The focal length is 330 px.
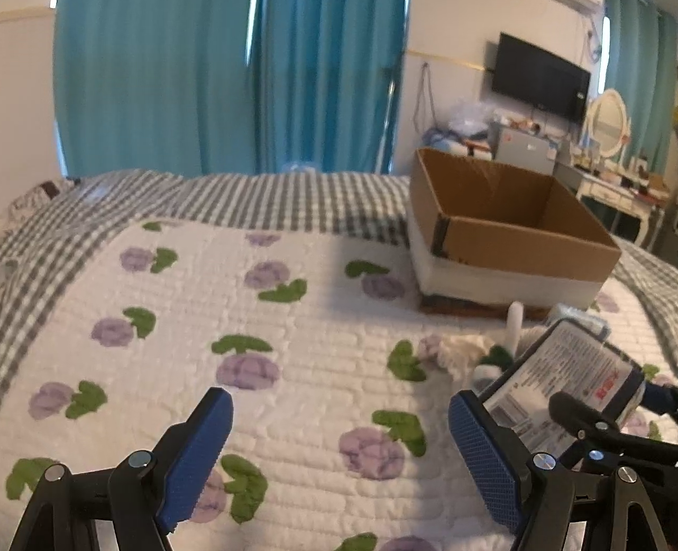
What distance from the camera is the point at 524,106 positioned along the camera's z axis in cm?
168.0

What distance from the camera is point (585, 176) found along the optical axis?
1484 millimetres

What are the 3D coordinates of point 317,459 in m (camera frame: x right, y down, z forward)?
(-0.014, 0.121, 0.190)

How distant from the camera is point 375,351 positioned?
0.899ft

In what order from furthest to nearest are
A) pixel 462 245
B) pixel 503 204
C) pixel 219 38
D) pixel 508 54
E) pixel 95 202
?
pixel 508 54, pixel 219 38, pixel 95 202, pixel 503 204, pixel 462 245

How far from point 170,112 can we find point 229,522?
4.412 feet

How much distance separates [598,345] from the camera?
16.7 centimetres

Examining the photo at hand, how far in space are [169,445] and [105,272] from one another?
1.036ft

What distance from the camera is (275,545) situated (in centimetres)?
13.9

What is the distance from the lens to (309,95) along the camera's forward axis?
1.892 m

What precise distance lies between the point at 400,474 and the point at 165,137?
52.01 inches

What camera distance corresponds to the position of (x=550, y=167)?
1.548m

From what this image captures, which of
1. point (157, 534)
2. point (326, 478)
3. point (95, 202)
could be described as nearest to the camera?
point (157, 534)

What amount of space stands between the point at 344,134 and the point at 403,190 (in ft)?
5.522

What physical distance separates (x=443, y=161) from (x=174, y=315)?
1.191 feet

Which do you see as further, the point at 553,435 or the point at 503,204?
the point at 503,204

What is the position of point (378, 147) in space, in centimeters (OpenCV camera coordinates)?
(25.9, -84.1, 200.9)

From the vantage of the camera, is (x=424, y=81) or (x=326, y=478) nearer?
(x=326, y=478)

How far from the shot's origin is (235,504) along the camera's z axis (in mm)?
157

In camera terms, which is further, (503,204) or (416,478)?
(503,204)

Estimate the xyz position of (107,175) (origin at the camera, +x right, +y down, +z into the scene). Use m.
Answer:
(-0.559, -0.260, 0.621)

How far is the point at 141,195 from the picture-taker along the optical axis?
0.505 meters

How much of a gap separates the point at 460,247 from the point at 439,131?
185.6 cm
